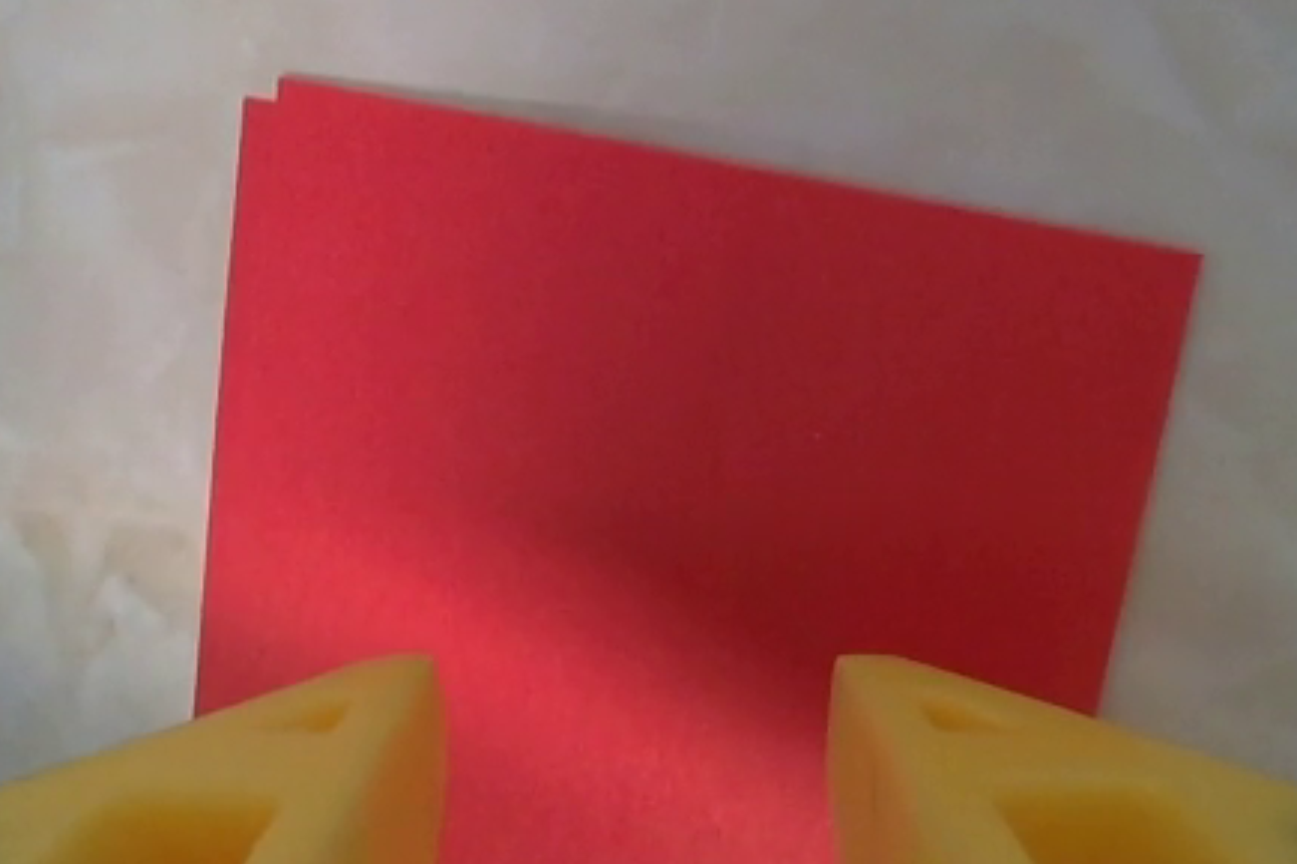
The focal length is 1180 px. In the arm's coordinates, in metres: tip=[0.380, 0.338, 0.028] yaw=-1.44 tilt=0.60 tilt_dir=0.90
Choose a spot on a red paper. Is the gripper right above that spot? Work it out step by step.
Red paper: at (691, 434)
Going straight down, the gripper lands at: (719, 642)
Offset right in the image ≈ -0.002 m
Offset up in the image ≈ 0.019 m
Image right, in the arm's axes = (cos(yaw), sin(yaw)) = (cos(-1.44), sin(-1.44)) = (0.130, -0.991)
Image up, in the arm's axes = (-sin(yaw), cos(yaw)) = (0.991, 0.130)
Move = offset right × image right + offset up × image up = -0.002 × (0.130, -0.991) + 0.019 × (0.991, 0.130) = (0.019, 0.004) m
New position = tip + move = (0.380, 0.338) + (0.019, 0.004) = (0.399, 0.342) m
Length of the move = √(0.019² + 0.004²) = 0.019 m
Lined up (within 0.02 m)? 0.019 < 0.02, so yes
